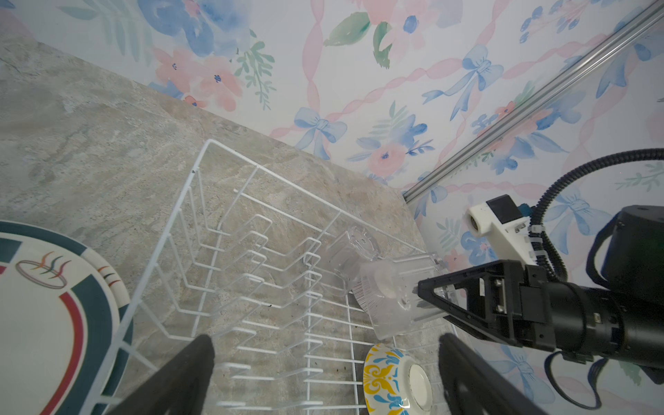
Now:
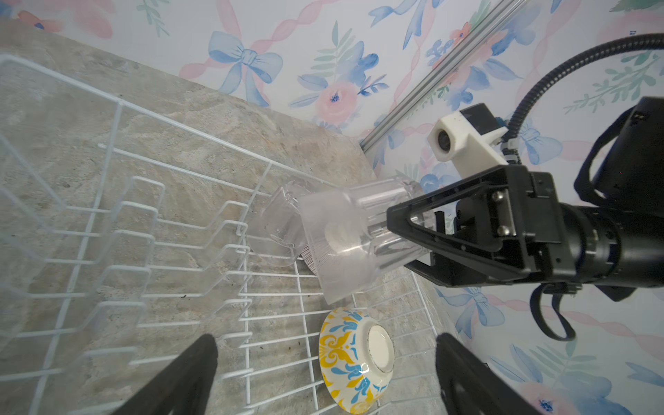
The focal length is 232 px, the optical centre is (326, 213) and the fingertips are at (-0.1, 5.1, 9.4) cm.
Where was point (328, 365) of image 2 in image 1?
[371, 392]
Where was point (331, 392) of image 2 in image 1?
out of view
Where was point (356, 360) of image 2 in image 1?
[397, 391]
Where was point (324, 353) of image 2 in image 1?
[368, 380]
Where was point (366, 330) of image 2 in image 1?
[407, 366]
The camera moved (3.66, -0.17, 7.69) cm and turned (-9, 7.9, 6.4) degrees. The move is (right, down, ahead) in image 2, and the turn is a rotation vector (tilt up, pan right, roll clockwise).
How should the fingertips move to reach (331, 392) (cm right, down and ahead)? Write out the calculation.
In image 1: out of view, so can't triangulate
Estimated depth: about 28.2 cm
Right of the camera: about 0.6 cm
Down from the camera: about 20.4 cm
From the fingertips = (right, down, depth) - fingertips = (0.6, 20.4, 28.2) - (-0.1, 5.1, 9.4) = (0.7, 15.3, 18.8) cm
Between the fingers? no
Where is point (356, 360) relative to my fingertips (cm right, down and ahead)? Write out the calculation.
In image 1: (397, 391)
Lens distortion: small
With the camera's turn undone = (397, 391) rotated by (9, -7.9, -6.4) degrees = (373, 328)
Disparity in y = 328 - 360 = -32 px
Pixels from centre = 328 - 213 = 115 px
Depth = (focal length * move down - pixels from centre * move ahead) / disparity = (232 * (-0.17) - 115 * 7.69) / (-32) = (-39.44 - 884.35) / (-32) = -923.79 / (-32) = 28.9 cm
Right of the camera: about 3.7 cm
Down from the camera: about 17.1 cm
From the fingertips = (right, down, depth) - fingertips = (3.7, 17.1, 28.9) - (-0.1, 5.1, 9.4) = (3.8, 12.0, 19.5) cm
Between the fingers? no
